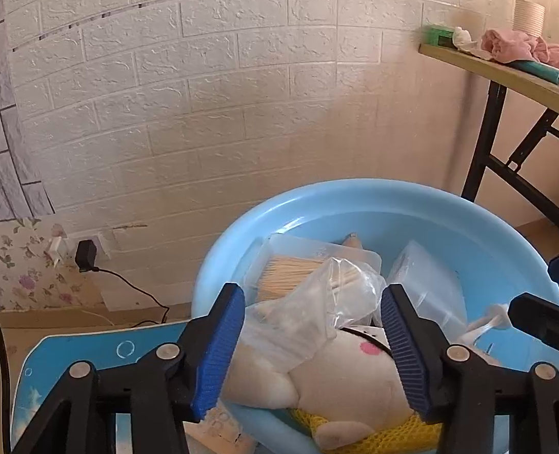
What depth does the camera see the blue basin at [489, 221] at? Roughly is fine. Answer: about 23 cm
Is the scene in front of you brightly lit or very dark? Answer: Brightly lit
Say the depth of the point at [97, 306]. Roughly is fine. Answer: about 84 cm
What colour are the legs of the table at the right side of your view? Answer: Black
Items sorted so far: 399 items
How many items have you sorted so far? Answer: You have sorted 399 items so far.
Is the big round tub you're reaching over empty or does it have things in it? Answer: It has things in it
